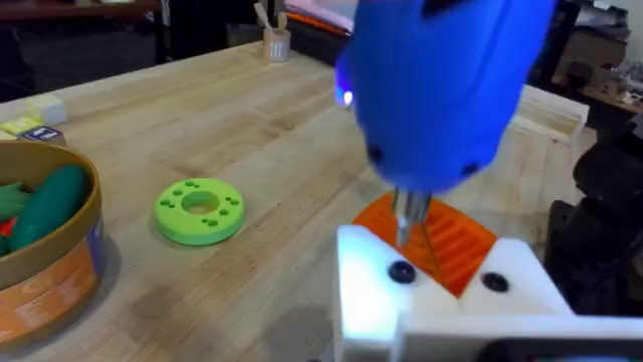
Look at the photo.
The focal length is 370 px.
How much is the distance from the holder near (277, 45) to pixel (329, 21) (centimetres)? Number only.
Answer: 14.0
How far is pixel (155, 165) from me, looking through this camera (centimetres)? Number only.
Answer: 45.0
What depth does the camera see the holder near (277, 45) at (centimetres)? Number only.
Answer: 78.8
So how much further back is pixel (260, 14) than pixel (601, 269), then (centimetres)? Number only.
Answer: 40.8
farther from camera: pixel (242, 243) than pixel (221, 157)? (yes/no)
Answer: no
